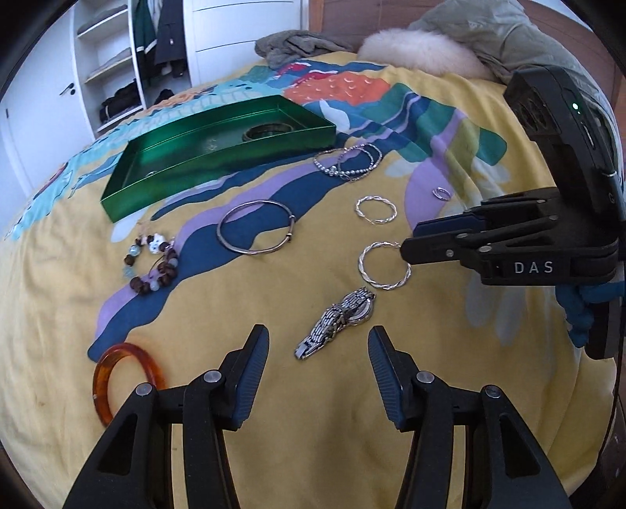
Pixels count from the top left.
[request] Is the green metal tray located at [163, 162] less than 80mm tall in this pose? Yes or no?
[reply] Yes.
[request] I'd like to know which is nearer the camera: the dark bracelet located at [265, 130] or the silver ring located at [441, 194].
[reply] The silver ring is in front.
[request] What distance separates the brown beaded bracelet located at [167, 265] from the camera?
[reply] 164mm from the camera.
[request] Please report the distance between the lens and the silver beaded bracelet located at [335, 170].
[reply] I'd estimate 252mm.
